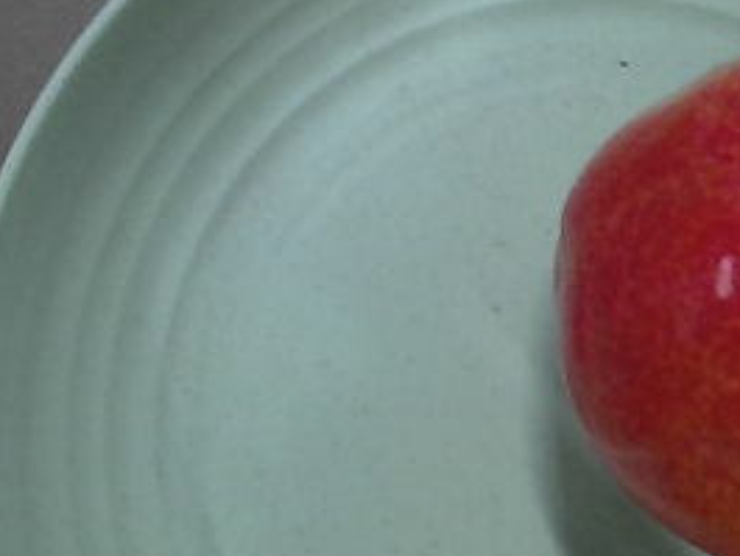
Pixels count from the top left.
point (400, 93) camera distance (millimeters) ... 241
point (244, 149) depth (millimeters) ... 236
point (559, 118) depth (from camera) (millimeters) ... 243
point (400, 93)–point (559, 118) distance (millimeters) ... 30
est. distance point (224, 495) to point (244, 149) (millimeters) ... 63
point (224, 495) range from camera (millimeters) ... 232
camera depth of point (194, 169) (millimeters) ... 233
